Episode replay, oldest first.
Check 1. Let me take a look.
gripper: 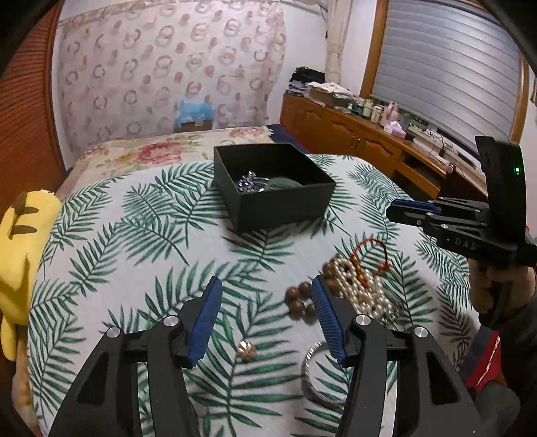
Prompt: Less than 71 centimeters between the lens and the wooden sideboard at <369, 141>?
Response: no

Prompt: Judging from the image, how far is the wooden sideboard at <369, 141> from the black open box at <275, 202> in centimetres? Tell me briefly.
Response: roughly 141.0 centimeters

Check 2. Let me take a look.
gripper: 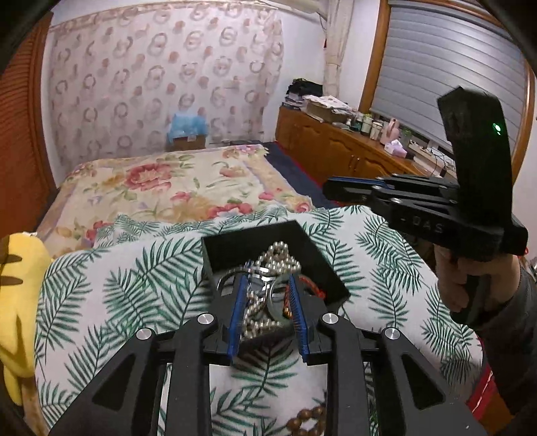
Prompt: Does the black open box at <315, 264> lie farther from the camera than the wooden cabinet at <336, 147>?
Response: no

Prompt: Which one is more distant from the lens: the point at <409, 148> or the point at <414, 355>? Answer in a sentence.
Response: That would be the point at <409, 148>.

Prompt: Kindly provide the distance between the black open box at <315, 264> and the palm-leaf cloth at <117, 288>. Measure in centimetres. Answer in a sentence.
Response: They're about 25.9 centimeters apart.

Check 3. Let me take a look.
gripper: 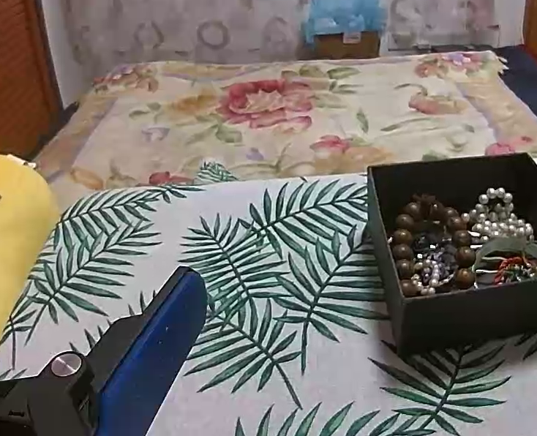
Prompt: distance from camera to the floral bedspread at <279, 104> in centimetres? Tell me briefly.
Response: About 119.2 centimeters from the camera.

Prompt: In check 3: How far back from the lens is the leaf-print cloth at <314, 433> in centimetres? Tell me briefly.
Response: Looks like 22.8 centimeters.

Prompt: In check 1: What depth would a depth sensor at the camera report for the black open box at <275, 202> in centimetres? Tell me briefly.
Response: Maybe 22.3 centimeters.

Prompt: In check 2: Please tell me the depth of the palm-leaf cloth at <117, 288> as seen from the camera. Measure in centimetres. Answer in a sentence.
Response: The depth is 20.7 centimeters.

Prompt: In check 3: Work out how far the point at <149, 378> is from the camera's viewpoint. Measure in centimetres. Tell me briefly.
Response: Estimated at 9.2 centimeters.

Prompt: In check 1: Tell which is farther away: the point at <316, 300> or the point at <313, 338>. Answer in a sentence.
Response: I think the point at <313, 338>.

